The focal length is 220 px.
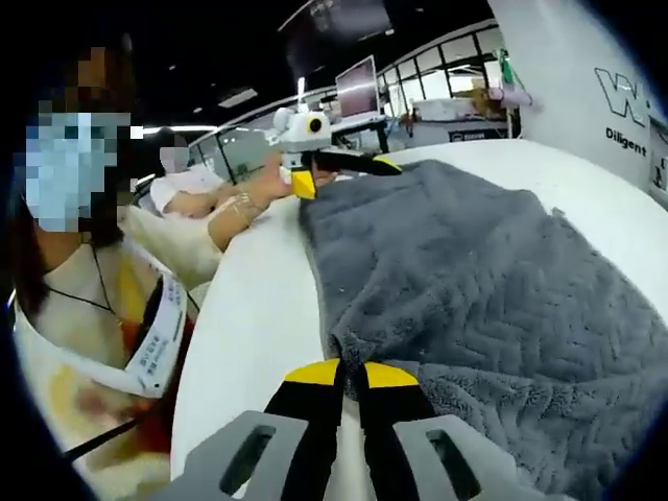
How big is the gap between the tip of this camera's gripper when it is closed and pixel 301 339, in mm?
59

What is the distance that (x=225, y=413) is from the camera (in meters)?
0.12

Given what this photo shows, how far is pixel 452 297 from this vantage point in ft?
0.47

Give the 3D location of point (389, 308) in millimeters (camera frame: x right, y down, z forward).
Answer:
(30, 33, 150)

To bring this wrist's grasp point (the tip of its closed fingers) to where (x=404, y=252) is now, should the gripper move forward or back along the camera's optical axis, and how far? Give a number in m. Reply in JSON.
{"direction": "forward", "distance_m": 0.076}

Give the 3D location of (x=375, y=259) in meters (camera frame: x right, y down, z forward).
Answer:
(0.027, -0.002, 0.210)

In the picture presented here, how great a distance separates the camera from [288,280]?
23.1 cm

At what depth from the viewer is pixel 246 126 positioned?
4882mm

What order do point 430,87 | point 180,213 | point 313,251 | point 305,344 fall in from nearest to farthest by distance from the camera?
point 305,344 < point 313,251 < point 180,213 < point 430,87

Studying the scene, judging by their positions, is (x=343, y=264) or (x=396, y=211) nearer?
(x=343, y=264)

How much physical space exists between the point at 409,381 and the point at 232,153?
6838 millimetres

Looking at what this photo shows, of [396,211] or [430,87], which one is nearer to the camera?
[396,211]

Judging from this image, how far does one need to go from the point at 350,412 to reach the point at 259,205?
363 mm

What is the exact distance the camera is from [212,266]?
368 mm

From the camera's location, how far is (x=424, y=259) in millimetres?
189

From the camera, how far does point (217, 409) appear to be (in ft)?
0.39

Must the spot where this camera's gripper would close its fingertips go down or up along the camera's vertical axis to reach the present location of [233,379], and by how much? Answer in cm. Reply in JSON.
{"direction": "down", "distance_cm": 3.9}

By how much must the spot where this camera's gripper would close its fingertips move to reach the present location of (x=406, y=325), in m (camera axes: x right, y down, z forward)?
(0.026, -0.016, 0.002)

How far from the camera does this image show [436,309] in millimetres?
140

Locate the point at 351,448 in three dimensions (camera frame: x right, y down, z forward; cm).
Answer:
(0.2, 10.2, 8.9)

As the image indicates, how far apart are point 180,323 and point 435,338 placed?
0.25 meters

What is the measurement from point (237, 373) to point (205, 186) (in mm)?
1029

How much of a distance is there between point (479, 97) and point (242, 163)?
19.541 feet

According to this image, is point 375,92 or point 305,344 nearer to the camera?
point 305,344

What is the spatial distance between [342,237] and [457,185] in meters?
0.21

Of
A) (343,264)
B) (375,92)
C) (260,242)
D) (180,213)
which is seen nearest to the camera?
(343,264)

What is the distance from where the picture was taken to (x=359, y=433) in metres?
0.10
